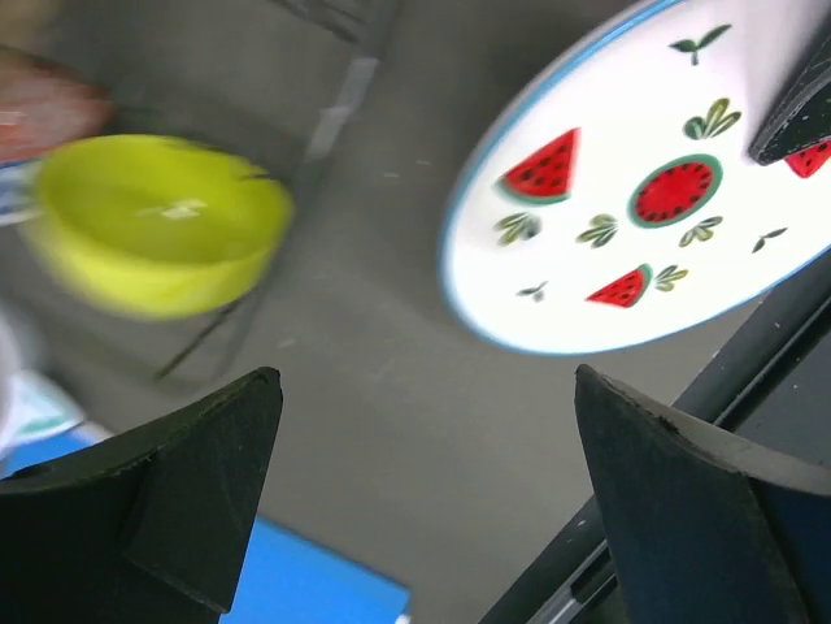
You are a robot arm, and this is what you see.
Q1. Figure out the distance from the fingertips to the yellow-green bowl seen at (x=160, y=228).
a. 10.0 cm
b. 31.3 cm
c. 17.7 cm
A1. c

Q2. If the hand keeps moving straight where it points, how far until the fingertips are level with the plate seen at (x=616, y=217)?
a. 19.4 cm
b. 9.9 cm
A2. b

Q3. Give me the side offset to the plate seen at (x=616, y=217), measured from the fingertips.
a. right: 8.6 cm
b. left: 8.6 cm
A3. a

